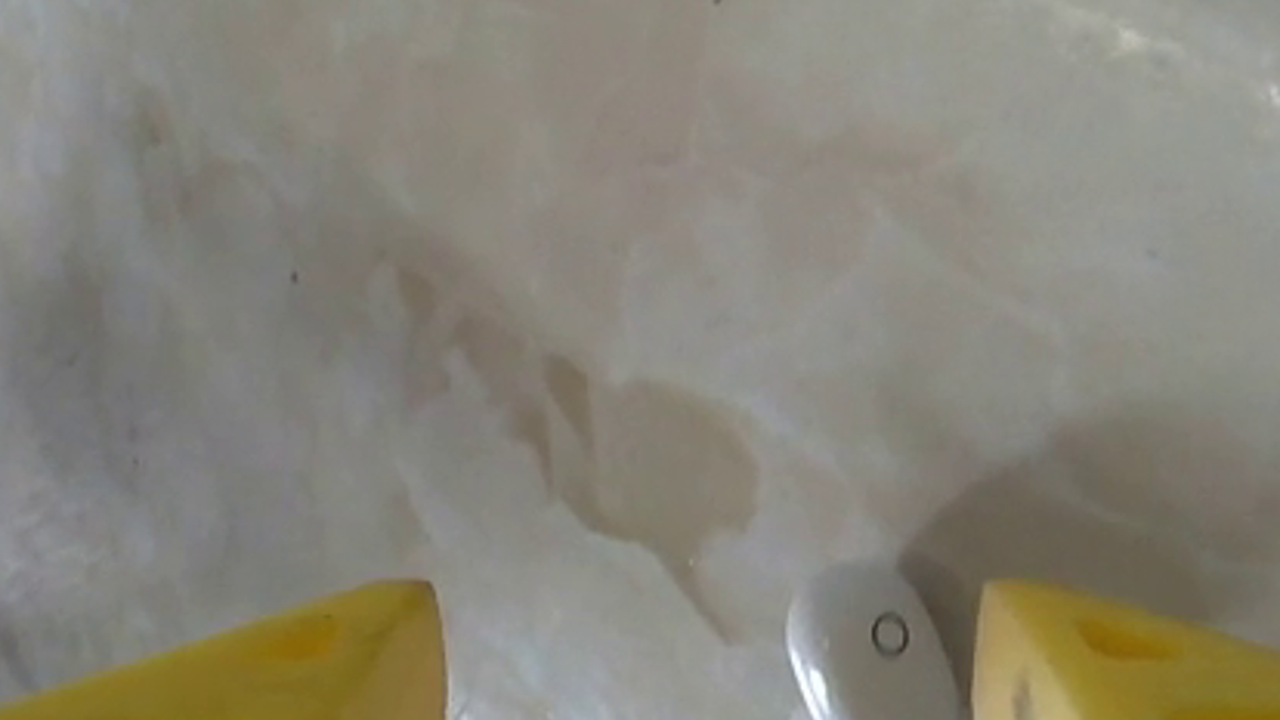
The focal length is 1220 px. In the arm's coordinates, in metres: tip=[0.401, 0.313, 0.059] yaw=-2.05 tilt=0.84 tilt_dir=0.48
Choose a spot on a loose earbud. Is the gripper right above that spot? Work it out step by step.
Loose earbud: pixel (873, 675)
Spot straight below the gripper: (997, 519)
Offset right in the image: about -0.007 m
Offset up in the image: about -0.014 m
Image right, in the arm's axes = (cos(yaw), sin(yaw)) = (cos(-2.05), sin(-2.05)) = (-0.461, -0.887)
Image up, in the arm's axes = (-sin(yaw), cos(yaw)) = (0.887, -0.461)
Move = offset right * image right + offset up * image up = -0.007 * (-0.461, -0.887) + (-0.014) * (0.887, -0.461) = (-0.009, 0.013) m
Target = tip + move = (0.401, 0.313) + (-0.009, 0.013) = (0.392, 0.326) m
Length of the move = sqrt((-0.009)^2 + 0.013^2) = 0.016 m
Lined up (within 0.02 m)? 0.016 < 0.02, so yes
